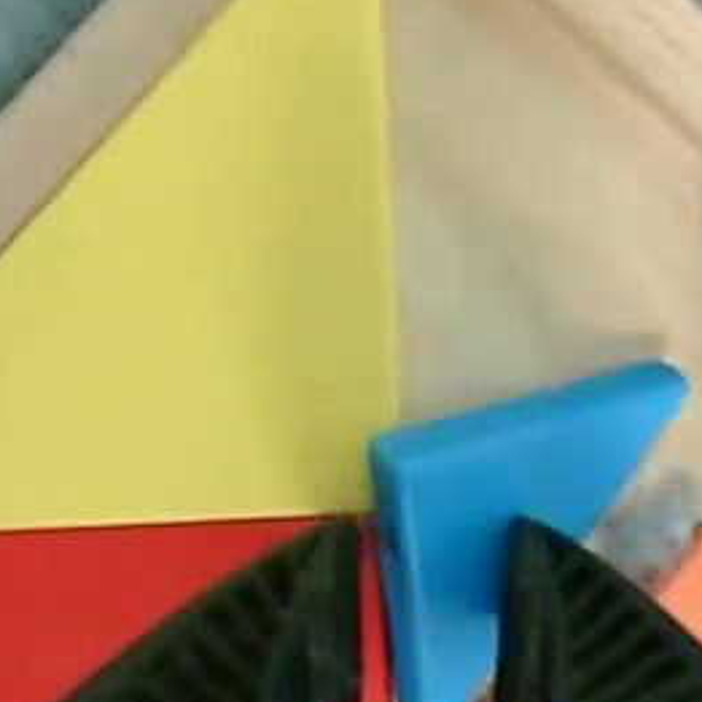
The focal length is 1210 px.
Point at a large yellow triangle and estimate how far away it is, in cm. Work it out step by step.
Location: (157, 337)
Opposite edges: (54, 195), (368, 482)
Apparent span = sqrt((368 - 54)^2 + (482 - 195)^2) = 425 px
Physical span ≈ 4.5 cm
Distance from the camera = focal length * physical span / apparent span = 1210 * 4.5 / 425 = 12.8 cm
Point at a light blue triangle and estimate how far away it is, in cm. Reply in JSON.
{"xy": [504, 469], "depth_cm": 12.1}
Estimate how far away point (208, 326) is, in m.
0.13
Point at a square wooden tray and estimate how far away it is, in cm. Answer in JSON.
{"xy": [544, 203], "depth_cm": 13.4}
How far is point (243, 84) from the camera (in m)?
0.13
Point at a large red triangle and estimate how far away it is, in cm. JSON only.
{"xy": [22, 617], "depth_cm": 12.5}
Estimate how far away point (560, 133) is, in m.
0.13
